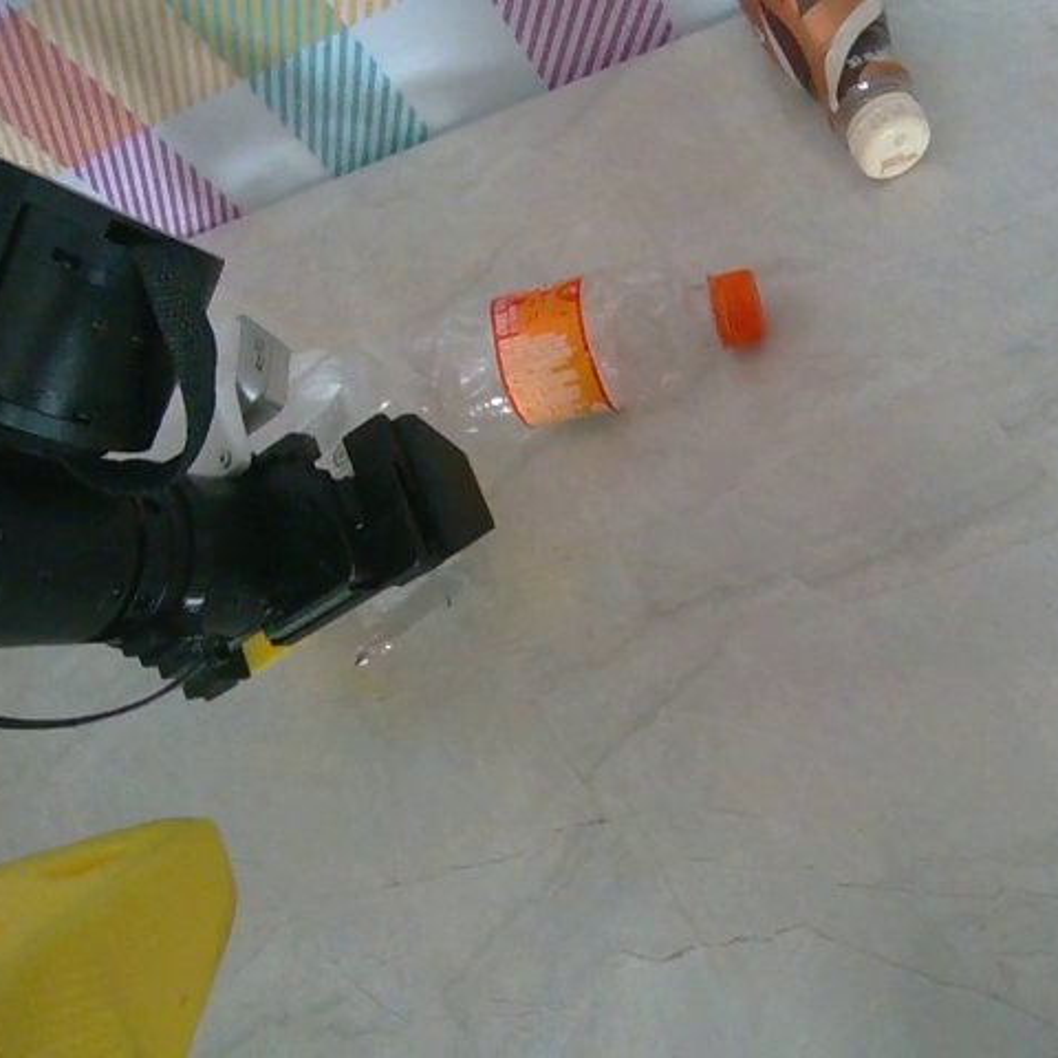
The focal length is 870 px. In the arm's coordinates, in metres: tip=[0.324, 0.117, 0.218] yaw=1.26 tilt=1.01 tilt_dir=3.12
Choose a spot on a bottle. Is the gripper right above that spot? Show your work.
Bottle: at (827, 45)
Where the gripper would land: (937, 939)
Error right in the image ≈ 0.016 m (measured parallel to the ground, though from here the point appears left of the landing spot)
Error up in the image ≈ 0.350 m
Image right, in the arm's axes = (cos(yaw), sin(yaw)) = (cos(1.26), sin(1.26)) = (0.306, 0.952)
Image up, in the arm's axes = (-sin(yaw), cos(yaw)) = (-0.952, 0.306)
Move = error right × image right + error up × image up = 0.016 × (0.306, 0.952) + 0.350 × (-0.952, 0.306) = (-0.328, 0.122) m
New position = tip + move = (0.324, 0.117) + (-0.328, 0.122) = (-0.004, 0.239) m
Length of the move = √((-0.328)² + 0.122²) = 0.350 m
Lined up (within 0.02 m)? 0.350 ≥ 0.02, so no
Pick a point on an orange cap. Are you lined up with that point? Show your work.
Orange cap: at (735, 296)
Where the gripper would land: (937, 939)
Error right in the image ≈ -0.038 m
Error up in the image ≈ 0.238 m
Image right, in the arm's axes = (cos(yaw), sin(yaw)) = (cos(1.26), sin(1.26)) = (0.306, 0.952)
Image up, in the arm's axes = (-sin(yaw), cos(yaw)) = (-0.952, 0.306)
Move = error right × image right + error up × image up = -0.038 × (0.306, 0.952) + 0.238 × (-0.952, 0.306) = (-0.238, 0.037) m
New position = tip + move = (0.324, 0.117) + (-0.238, 0.037) = (0.086, 0.154) m
Length of the move = √((-0.238)² + 0.037²) = 0.241 m
Lined up (within 0.02 m)? 0.241 ≥ 0.02, so no
